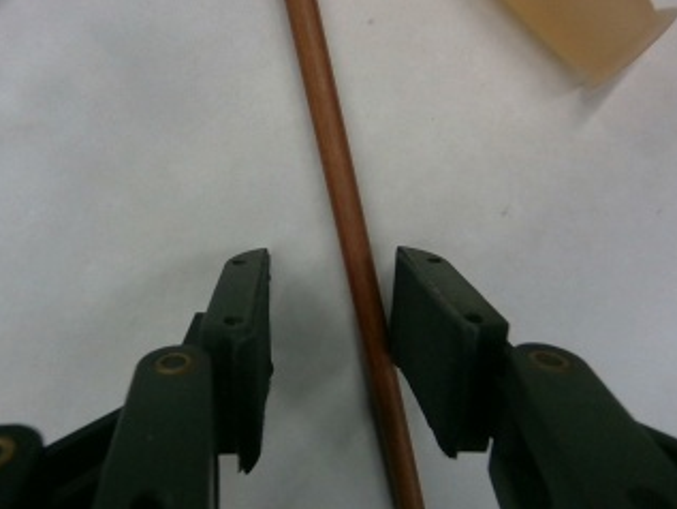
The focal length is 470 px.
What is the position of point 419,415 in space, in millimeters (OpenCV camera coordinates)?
(19, 39, 114)

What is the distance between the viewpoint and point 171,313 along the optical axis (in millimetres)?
106

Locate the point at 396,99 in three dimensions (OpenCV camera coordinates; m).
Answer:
(0.014, -0.038, 0.114)

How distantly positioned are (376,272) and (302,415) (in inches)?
1.51

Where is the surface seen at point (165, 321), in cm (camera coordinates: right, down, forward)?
(-4.1, 1.6, 10.6)

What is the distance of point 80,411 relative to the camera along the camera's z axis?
10.2 cm

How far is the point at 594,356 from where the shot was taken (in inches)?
4.72

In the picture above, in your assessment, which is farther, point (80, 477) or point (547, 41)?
point (547, 41)

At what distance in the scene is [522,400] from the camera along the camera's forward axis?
63 millimetres

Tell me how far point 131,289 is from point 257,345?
5.0 cm

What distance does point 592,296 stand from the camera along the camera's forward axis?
0.394 ft

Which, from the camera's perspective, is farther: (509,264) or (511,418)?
(509,264)

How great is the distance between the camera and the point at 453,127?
11.6 centimetres

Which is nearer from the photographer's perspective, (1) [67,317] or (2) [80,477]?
(2) [80,477]

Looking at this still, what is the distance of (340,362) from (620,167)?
8.5 centimetres

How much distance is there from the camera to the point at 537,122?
0.391ft

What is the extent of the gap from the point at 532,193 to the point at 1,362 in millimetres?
133

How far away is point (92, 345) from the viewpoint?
0.103 meters

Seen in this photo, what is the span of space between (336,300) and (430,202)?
3.3cm

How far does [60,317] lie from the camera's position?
0.102 m
